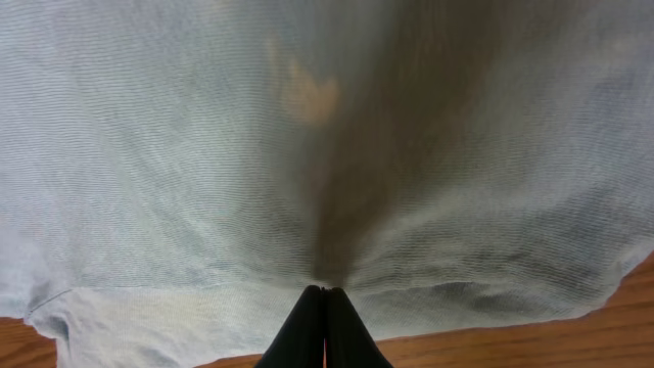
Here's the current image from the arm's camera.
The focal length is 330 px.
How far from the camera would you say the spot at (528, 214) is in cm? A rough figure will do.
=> 9
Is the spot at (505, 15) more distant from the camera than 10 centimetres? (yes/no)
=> No.
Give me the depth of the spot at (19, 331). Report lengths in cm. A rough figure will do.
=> 19
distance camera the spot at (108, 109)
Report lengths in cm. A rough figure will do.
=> 9
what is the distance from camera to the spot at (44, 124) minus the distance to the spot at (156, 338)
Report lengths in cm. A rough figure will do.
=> -4
